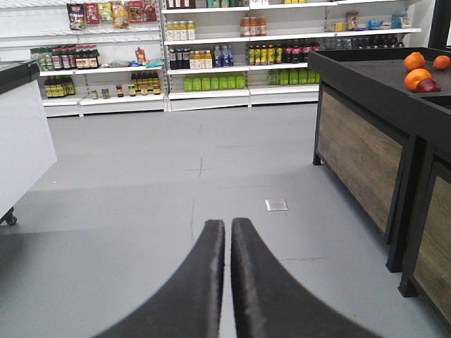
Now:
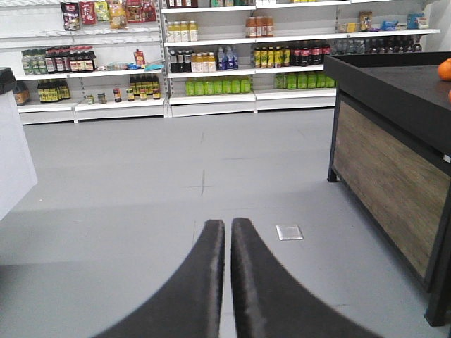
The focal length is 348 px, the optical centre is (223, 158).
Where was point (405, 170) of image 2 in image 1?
[371, 145]
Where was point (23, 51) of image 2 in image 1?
[32, 49]
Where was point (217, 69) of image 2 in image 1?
[213, 66]
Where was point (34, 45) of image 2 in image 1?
[42, 44]
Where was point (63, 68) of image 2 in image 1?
[69, 65]
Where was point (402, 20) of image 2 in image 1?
[386, 20]
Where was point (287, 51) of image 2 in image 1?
[279, 49]
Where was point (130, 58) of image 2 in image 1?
[131, 56]
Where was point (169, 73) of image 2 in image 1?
[168, 70]
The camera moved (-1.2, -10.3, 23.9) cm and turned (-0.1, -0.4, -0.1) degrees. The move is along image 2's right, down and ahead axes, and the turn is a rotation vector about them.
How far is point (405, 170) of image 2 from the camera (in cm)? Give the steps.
Match in image 1: (371, 145)
Lens distortion: small
With the camera's turn undone = (371, 145) rotated by (0.1, 0.4, 0.1) degrees = (374, 145)
Disparity in x = 374 - 405 = -31 px
Pixels from centre = 374 - 223 = 151 px
Depth = (focal length × move right - pixels from centre × move ahead) / disparity = (348 × (-1.2) - 151 × 23.9) / (-31) = (-417.6 - 3608.9) / (-31) = -4026.5 / (-31) = 129.9 cm
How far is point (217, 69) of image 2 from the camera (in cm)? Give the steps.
Match in image 1: (213, 66)
Lens distortion: small
With the camera's turn undone = (213, 66) rotated by (0.1, 0.4, 0.1) degrees = (216, 65)
Disparity in y = 65 - 69 = -4 px, too small to triangulate
Depth by eye ≈ 362.9 cm
